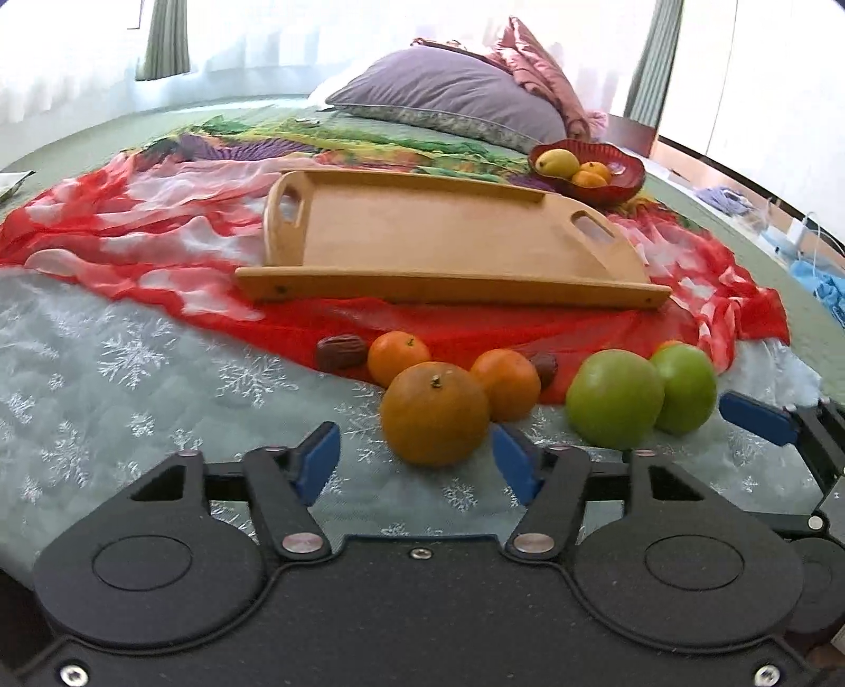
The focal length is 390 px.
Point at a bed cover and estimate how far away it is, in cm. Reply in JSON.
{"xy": [106, 387], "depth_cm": 17.2}
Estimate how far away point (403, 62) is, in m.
0.917
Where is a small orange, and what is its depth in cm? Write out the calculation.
Location: (394, 351)
Endpoints: (369, 370), (418, 339)
Size in pixels = √((418 − 369)² + (370 − 339)²) = 58 px
Real size ≈ 3.2 cm
Distance from the camera = focal length × real size ÷ size in pixels = 390 × 3.2 ÷ 58 = 21.5 cm
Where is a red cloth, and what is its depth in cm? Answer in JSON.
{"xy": [162, 234], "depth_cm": 27.9}
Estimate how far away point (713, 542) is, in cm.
4.8
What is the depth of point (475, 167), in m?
0.572
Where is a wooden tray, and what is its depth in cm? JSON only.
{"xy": [383, 234], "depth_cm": 34.9}
